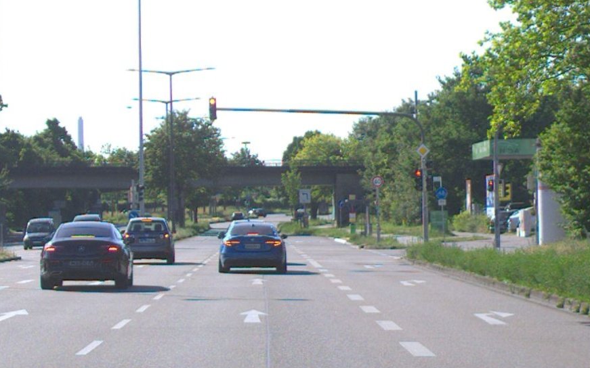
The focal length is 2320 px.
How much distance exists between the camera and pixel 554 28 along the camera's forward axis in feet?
238

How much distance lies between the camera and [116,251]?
48472 millimetres

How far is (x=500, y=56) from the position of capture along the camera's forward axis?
74512 mm

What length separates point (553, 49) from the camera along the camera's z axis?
72811mm

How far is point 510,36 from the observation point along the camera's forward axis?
75521mm

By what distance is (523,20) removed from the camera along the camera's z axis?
76.4 m
